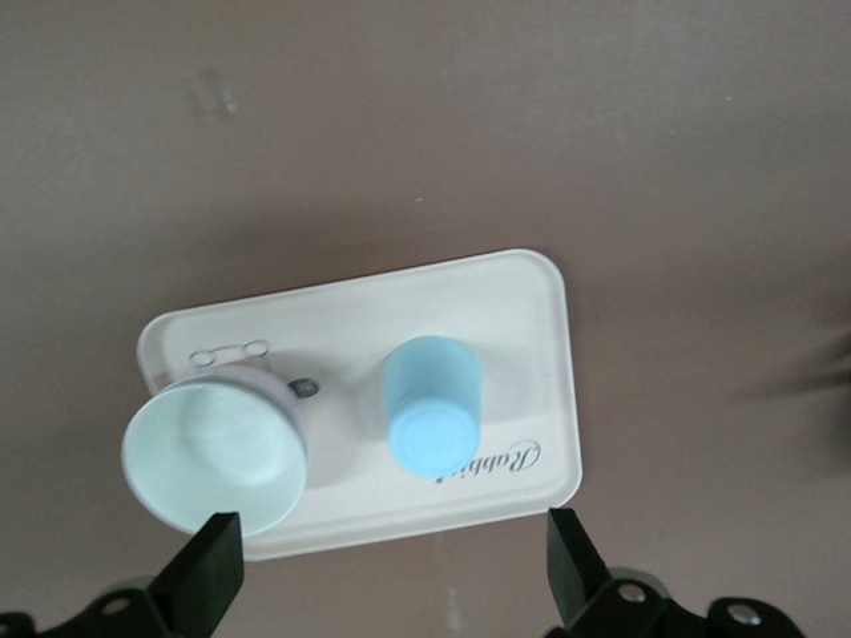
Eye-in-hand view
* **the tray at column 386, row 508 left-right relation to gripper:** Left
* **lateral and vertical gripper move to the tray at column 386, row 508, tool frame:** 2.6 cm left, then 11.2 cm down
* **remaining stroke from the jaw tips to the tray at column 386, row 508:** 25.2 cm
